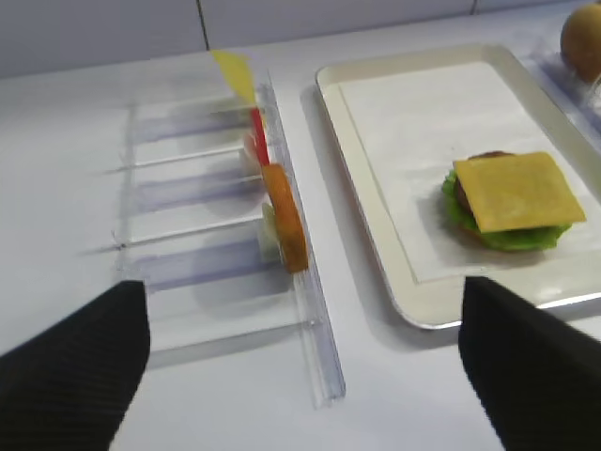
Depth-wise, how much farther is the spot at pixel <378, 194> than the orange-yellow cheese slice at <517, 191>? Answer in a sentence.
=> It's 2.5in deeper.
What is the true 3D distance from the orange-yellow cheese slice at <517, 191> to the spot at pixel <369, 371>? Answer in a sentence.
=> My estimate is 8.1in.
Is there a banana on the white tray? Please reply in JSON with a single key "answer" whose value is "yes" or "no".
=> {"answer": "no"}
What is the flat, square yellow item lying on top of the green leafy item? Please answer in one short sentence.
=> It appears to be a slice of cheese.
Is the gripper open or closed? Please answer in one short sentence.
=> The gripper is open.
